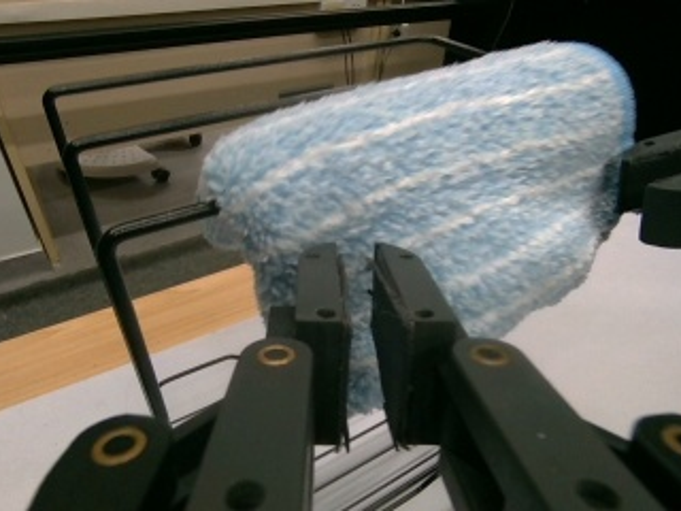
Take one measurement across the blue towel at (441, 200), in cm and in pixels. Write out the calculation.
Real size ≈ 8.7 cm
Endpoints: (376, 84), (512, 325)
Size in the image = √((512 − 376)² + (325 − 84)²) = 277 px
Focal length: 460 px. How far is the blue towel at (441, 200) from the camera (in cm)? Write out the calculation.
Distance from the camera = focal length × real size / size in the image = 460 × 8.7 / 277 = 14.4 cm
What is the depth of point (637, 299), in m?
0.491
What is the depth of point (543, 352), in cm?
42.8
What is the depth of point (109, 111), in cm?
126.3
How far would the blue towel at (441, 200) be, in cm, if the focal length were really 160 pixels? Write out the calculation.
Distance from the camera = focal length × real size / size in the image = 160 × 8.7 / 277 = 5.0 cm
